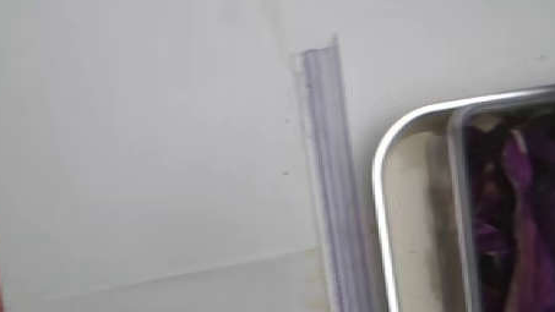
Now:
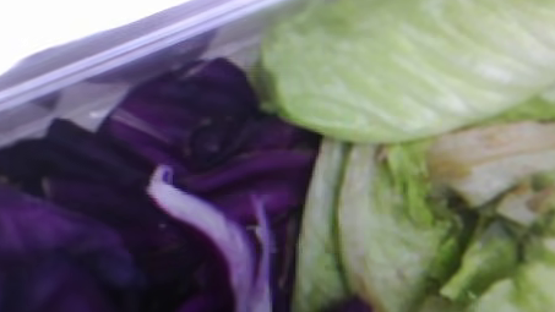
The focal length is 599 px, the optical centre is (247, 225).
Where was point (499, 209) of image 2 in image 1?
out of view
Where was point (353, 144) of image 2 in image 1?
out of view
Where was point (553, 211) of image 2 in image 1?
out of view
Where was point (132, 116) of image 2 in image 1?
out of view
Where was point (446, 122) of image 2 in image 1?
out of view
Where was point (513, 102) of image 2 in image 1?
out of view
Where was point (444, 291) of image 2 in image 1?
out of view
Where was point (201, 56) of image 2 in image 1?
out of view
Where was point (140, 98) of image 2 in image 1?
out of view
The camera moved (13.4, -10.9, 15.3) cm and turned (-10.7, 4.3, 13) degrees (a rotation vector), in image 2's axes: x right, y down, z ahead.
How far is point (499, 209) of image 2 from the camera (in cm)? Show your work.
Same point in image 1: out of view, so can't triangulate
Estimated depth ≈ 11.4 cm
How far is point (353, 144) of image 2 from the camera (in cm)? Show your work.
Same point in image 1: out of view, so can't triangulate
Estimated depth ≈ 11.6 cm
